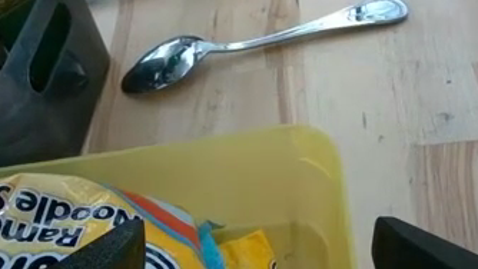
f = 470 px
To tow the yellow bin at column 318, row 166 further from the centre of the photo, which side of it should the rope be tied to, right or left?
Answer:
right
To get the yellow bin at column 318, row 166 out of the picture by the longest sideways route, do I slide it left or right?
Answer:
left
